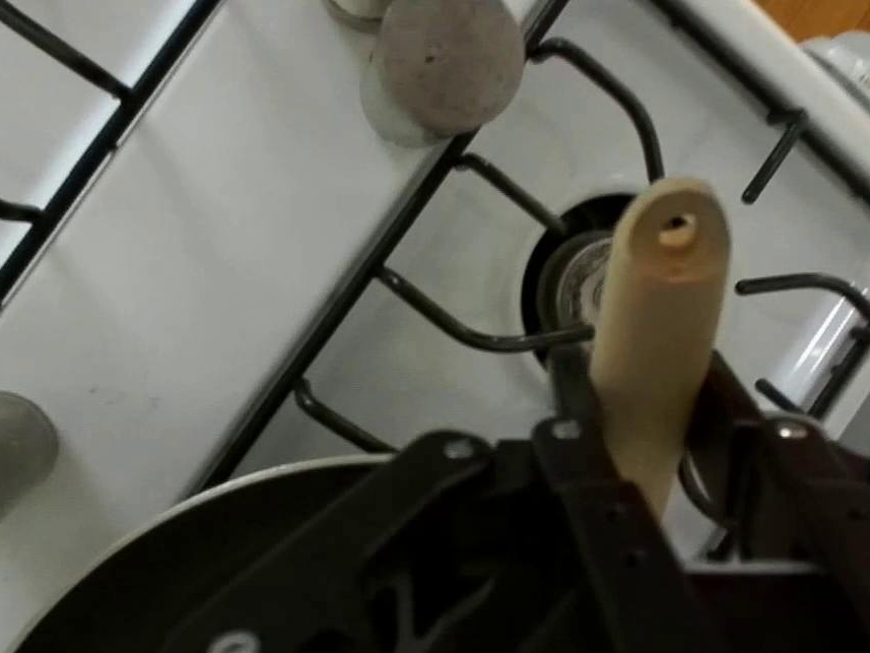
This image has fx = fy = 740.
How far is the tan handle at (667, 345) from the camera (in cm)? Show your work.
Physical span ≈ 2.2 cm
Edges: (596, 332), (711, 354)
Span in pixels = √((711 − 596)² + (354 − 332)²) = 117 px
Depth = focal length × physical span ÷ span in pixels = 740 × 2.2 ÷ 117 = 13.9 cm
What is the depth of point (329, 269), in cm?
30.8
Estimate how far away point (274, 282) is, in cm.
30.4
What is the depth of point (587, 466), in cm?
11.5
